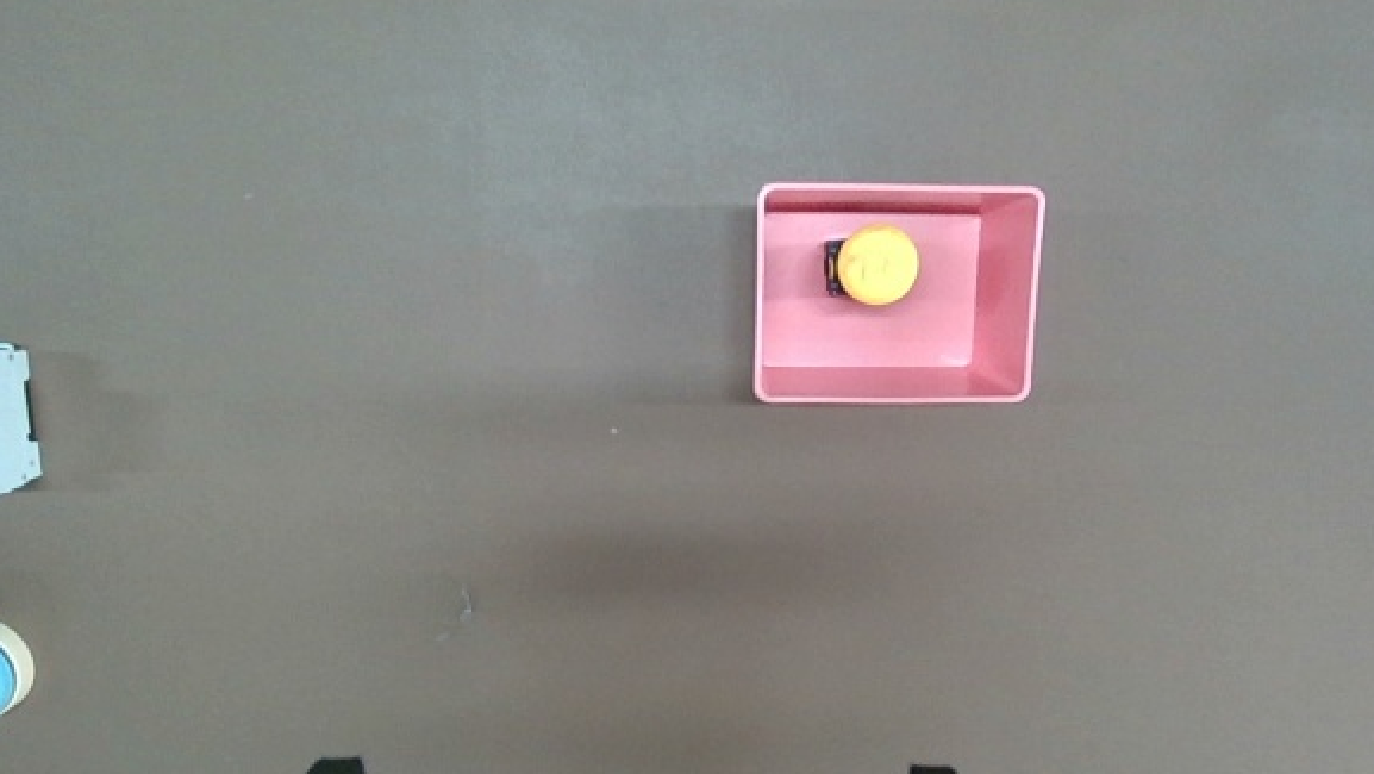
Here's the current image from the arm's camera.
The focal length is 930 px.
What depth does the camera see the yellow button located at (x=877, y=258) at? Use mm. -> roughly 444 mm
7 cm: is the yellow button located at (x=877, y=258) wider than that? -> no
